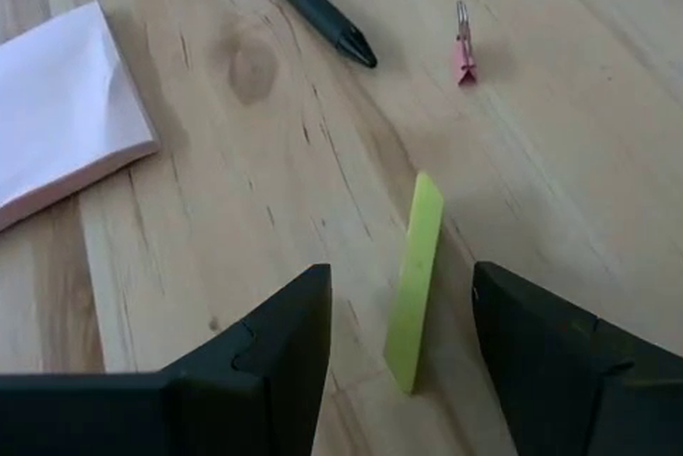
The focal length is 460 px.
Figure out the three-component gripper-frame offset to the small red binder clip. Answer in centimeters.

2.1 cm right, 4.7 cm up, 5.3 cm forward

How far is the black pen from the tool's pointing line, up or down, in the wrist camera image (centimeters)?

6.0 cm up

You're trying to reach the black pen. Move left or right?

left

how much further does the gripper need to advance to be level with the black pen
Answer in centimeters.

6.7 cm

